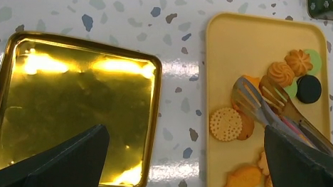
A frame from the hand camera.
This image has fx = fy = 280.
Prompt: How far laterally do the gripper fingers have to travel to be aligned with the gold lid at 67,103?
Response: Left: 0.147 meters

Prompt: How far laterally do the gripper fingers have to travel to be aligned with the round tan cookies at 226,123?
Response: Right: 0.045 meters

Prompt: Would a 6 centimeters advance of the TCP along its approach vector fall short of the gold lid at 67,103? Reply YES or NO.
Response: YES

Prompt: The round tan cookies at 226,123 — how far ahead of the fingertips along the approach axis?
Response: 0.132 meters

